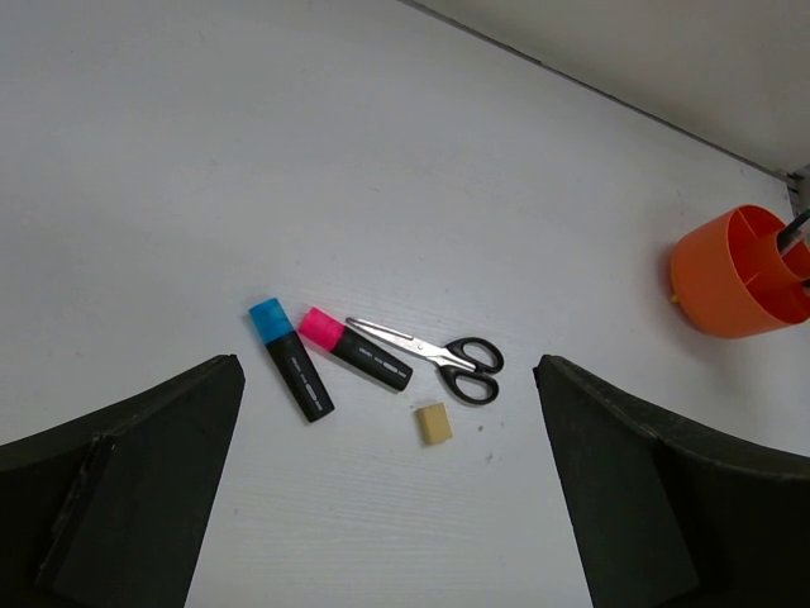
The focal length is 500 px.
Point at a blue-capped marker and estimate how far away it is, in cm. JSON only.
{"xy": [282, 342], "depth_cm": 39.3}
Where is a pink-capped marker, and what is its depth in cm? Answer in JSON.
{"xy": [327, 332], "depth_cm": 40.9}
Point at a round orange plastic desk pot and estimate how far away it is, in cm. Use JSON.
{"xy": [715, 262], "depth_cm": 54.3}
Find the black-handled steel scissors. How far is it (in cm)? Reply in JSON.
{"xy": [453, 361], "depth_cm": 46.2}
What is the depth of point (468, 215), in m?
0.529
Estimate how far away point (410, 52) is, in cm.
57.2
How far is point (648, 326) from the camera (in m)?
0.583
